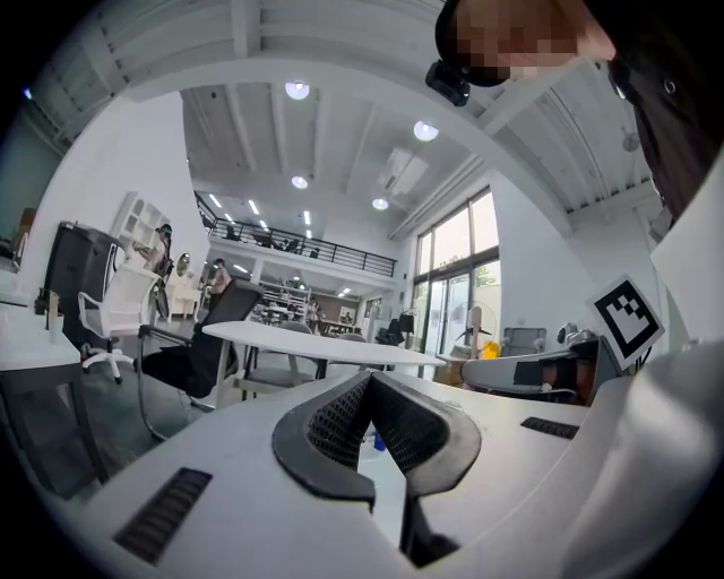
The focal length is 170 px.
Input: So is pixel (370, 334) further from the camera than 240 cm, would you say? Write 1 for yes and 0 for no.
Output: 1
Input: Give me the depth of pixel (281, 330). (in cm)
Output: about 100.8 cm
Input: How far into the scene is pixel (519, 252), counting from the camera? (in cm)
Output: about 214.0 cm
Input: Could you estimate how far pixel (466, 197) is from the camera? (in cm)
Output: about 385.5 cm
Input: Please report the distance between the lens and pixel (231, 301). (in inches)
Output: about 27.1 in
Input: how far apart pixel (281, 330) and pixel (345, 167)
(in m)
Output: about 5.937 m
